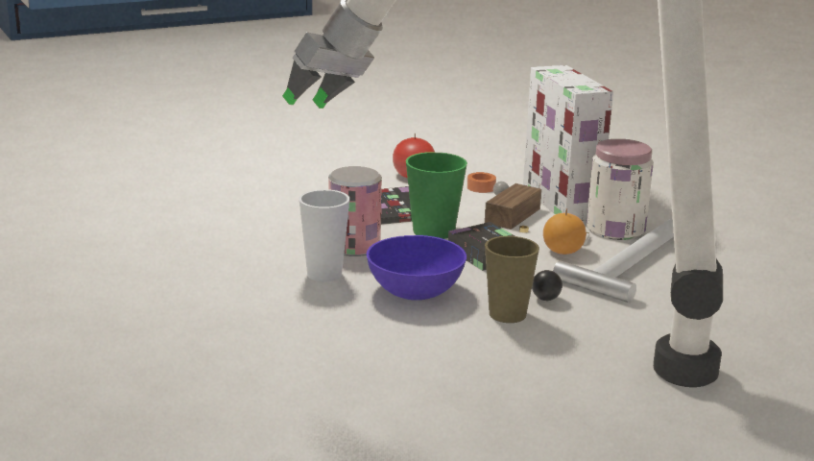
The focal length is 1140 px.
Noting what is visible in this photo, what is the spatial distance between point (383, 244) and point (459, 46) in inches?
52.01

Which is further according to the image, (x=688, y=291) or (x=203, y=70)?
(x=203, y=70)

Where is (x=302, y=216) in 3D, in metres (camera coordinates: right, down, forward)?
(-0.135, -0.018, 1.478)

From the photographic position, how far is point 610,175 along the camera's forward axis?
1623mm

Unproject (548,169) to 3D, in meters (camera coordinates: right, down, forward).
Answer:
(0.218, -0.094, 1.751)

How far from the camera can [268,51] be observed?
2.65 metres

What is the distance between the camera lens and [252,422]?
1188mm

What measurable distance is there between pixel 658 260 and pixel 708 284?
37.0 cm

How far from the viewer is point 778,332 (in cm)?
140.4

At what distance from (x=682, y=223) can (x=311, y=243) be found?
49.6 cm

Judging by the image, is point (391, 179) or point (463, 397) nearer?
point (463, 397)

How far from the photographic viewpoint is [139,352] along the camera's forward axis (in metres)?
1.32

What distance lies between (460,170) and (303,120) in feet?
2.06

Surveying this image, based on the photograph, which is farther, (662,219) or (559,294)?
(662,219)

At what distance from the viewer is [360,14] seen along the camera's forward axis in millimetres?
1223

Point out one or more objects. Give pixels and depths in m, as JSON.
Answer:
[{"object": "block", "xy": [513, 206], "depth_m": 1.679}, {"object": "can", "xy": [360, 206], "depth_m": 1.551}]

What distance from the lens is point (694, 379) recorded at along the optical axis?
4.160 ft

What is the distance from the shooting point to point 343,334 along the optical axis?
137.1 cm
